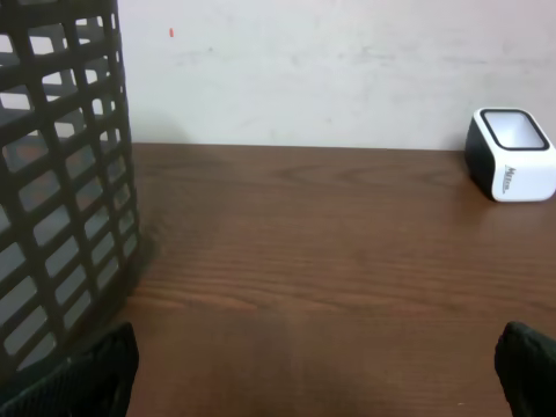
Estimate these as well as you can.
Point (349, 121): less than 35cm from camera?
no
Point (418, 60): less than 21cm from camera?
no
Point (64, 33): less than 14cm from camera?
no
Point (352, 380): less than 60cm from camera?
yes
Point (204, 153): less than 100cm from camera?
yes
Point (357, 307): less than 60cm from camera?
yes
